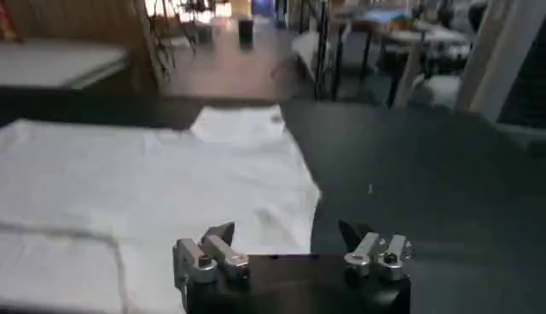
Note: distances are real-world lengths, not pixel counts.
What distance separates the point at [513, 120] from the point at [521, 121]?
27 millimetres

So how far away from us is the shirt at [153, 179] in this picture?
450 millimetres

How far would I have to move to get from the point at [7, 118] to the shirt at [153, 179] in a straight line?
491 millimetres

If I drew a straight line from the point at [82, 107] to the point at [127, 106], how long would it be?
110 millimetres

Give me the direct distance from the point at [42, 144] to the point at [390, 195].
658 millimetres

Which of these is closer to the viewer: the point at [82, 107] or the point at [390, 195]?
the point at [390, 195]

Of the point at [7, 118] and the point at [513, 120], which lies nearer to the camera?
the point at [7, 118]

